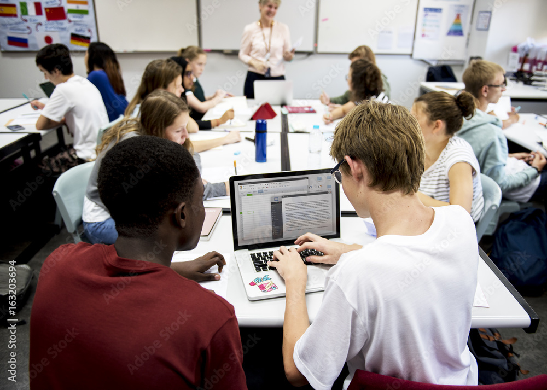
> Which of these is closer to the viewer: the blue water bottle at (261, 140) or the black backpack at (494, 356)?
The black backpack.
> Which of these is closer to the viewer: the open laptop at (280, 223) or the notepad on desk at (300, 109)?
The open laptop.
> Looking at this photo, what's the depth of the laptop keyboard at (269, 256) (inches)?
60.9 in.
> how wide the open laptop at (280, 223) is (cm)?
38.5 cm.
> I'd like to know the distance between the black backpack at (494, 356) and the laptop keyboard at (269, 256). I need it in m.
0.814 m.
